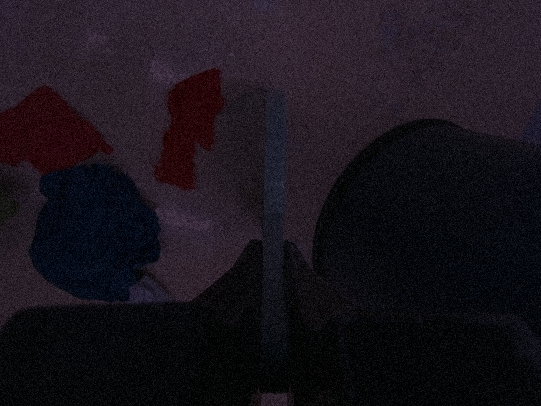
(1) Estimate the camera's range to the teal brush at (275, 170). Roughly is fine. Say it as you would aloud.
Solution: Six inches
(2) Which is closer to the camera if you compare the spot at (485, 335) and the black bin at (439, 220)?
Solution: The spot at (485, 335)
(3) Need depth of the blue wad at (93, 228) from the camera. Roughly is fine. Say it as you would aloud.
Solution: Nine inches
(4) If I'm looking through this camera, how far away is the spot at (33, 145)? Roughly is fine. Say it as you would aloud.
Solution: Eight inches
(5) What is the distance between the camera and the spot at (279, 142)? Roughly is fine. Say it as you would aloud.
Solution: Six inches
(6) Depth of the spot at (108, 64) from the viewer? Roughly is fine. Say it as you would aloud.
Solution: Eight inches
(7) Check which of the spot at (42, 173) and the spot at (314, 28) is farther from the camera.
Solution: The spot at (314, 28)
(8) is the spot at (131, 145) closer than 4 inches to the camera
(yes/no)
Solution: No
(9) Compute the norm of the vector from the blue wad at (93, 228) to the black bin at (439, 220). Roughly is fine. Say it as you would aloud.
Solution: Nine inches
